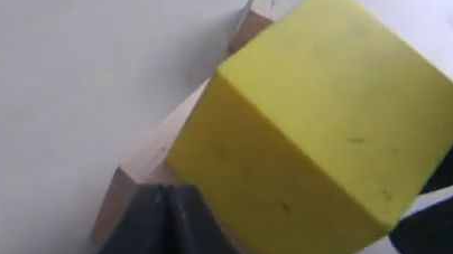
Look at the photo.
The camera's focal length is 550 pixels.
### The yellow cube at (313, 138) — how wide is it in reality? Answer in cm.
5.9 centimeters

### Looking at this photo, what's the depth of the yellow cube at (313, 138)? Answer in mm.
145 millimeters

